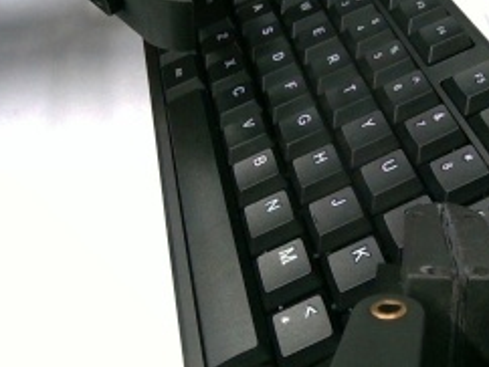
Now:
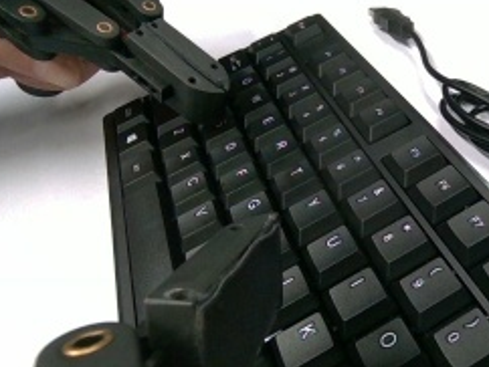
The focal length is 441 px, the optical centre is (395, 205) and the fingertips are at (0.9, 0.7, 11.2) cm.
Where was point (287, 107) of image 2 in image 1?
[340, 18]
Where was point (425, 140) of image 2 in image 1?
out of view
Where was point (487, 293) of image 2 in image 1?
out of view
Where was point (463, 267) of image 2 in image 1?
out of view
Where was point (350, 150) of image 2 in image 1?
[408, 70]
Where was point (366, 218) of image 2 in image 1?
[424, 144]
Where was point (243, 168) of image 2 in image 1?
[292, 81]
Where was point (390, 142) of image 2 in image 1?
[452, 64]
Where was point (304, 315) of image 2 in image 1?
[356, 238]
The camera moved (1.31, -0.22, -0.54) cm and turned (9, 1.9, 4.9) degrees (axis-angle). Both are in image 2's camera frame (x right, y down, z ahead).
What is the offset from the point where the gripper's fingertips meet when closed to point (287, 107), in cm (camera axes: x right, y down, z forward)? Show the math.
In image 1: (340, 18)
Lens distortion: small
Corrected for the turn = (340, 18) rotated by (-9, -1.9, -4.9) degrees = (316, 100)
Disparity in x = 316 - 287 = 29 px
Pixels from centre = 316 - 395 = -79 px
Depth = (focal length * move right - pixels from centre * move ahead) / disparity = (441 * 1.31 - (-79) * (-0.54)) / 29 = (577.71 - 42.66) / 29 = 535.05 / 29 = 18.4 cm
Right of the camera = (x - centre x) * depth / focal length = (287 - 395) * 18.4 / 441 = -4.5 cm
Down from the camera = (y - centre y) * depth / focal length = (107 - 205) * 18.4 / 441 = -4.1 cm
Offset = (right, down, depth) - fingertips = (-4.5, -4.1, 18.4) - (0.9, 0.7, 11.2) = (-5.4, -4.8, 7.2) cm
Would closing now pinch that exact spot? no
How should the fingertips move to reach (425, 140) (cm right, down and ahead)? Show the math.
In image 1: out of view, so can't triangulate
Depth by eye ≈ 16.1 cm
Right of the camera = (x - centre x) * depth / focal length = (425 - 395) * 16.1 / 441 = 1.1 cm
Down from the camera = (y - centre y) * depth / focal length = (140 - 205) * 16.1 / 441 = -2.4 cm
Offset = (right, down, depth) - fingertips = (1.1, -2.4, 16.1) - (0.9, 0.7, 11.2) = (0.2, -3.1, 4.9) cm
Would closing now pinch that exact spot? no
